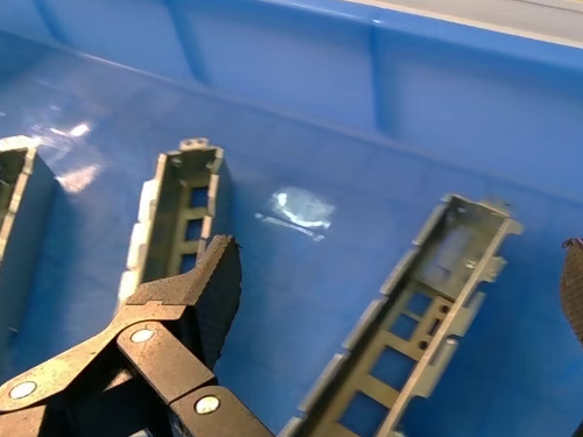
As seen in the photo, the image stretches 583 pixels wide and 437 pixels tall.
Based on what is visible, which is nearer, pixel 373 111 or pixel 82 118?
pixel 373 111

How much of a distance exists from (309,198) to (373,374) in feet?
0.32

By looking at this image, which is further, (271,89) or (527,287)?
(271,89)

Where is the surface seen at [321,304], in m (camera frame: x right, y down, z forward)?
(0.013, 0.037, 0.216)

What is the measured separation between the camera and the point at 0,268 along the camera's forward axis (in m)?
0.23

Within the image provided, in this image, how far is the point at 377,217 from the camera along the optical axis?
240 millimetres

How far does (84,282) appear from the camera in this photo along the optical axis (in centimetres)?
24.4

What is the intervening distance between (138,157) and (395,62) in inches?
5.90

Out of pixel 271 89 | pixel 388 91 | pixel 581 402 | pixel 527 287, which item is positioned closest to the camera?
pixel 581 402

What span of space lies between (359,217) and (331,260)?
0.03 meters

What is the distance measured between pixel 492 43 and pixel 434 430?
0.495 feet

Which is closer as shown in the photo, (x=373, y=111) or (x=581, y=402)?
(x=581, y=402)

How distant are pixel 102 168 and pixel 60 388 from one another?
21.1cm

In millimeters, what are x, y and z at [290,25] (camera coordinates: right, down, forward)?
(1, -92, 246)

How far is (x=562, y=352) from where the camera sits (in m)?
0.18

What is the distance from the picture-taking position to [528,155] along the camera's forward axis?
8.84 inches

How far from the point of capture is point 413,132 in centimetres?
25.4

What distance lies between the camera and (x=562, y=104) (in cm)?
19.6

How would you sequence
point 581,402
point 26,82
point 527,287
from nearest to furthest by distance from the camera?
point 581,402 → point 527,287 → point 26,82

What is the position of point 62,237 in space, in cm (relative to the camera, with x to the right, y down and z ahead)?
(-10.8, 0.9, 26.5)

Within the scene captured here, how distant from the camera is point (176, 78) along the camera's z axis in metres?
0.33

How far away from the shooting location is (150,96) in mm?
326
